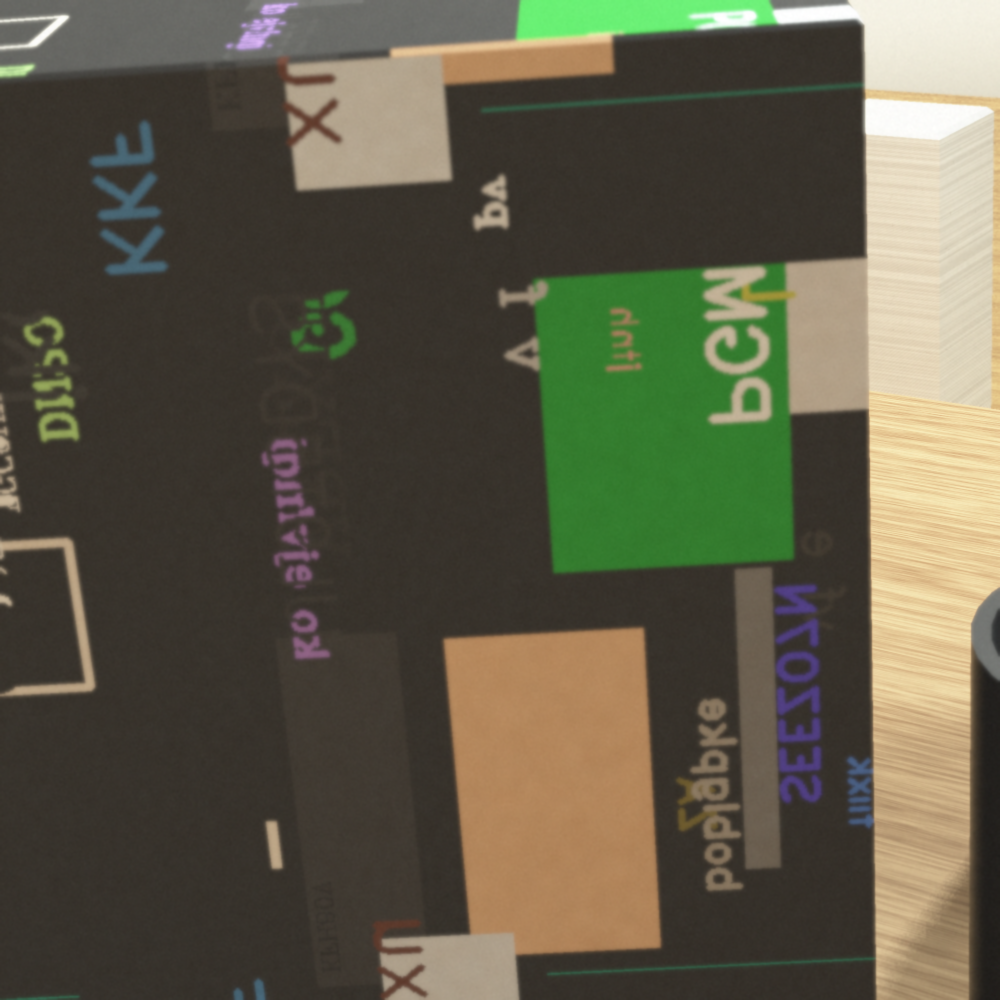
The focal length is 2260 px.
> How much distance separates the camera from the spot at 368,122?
11.4 inches.
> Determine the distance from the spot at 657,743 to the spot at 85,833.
3.3 inches.
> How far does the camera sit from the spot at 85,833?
12.9 inches.
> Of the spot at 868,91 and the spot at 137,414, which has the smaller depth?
The spot at 137,414.
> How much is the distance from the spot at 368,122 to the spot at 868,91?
201.0 inches.
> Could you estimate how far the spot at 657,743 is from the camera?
12.6 inches.
